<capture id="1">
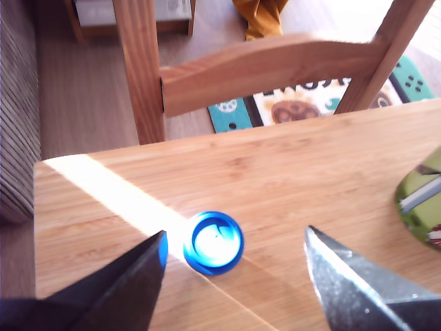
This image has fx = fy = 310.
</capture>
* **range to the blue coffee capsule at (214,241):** 17.5 centimeters
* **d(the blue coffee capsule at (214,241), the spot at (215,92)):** 21.2 centimeters
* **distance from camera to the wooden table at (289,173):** 26.1 centimeters
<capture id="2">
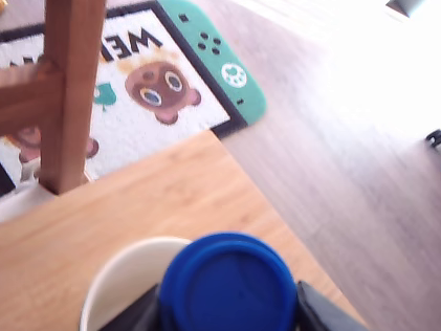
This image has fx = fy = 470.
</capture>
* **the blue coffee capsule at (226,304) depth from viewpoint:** 11.3 centimeters
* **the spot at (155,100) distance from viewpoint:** 136.3 centimeters
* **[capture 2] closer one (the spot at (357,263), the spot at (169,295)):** the spot at (169,295)
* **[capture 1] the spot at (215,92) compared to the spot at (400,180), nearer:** the spot at (400,180)
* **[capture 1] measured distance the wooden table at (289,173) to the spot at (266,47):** 14.6 centimeters
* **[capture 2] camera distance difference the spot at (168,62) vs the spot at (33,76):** 113.5 centimeters
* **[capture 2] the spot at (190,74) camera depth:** 149.5 centimeters
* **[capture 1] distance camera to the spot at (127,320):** 9.5 centimeters
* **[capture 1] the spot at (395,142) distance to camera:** 29.5 centimeters
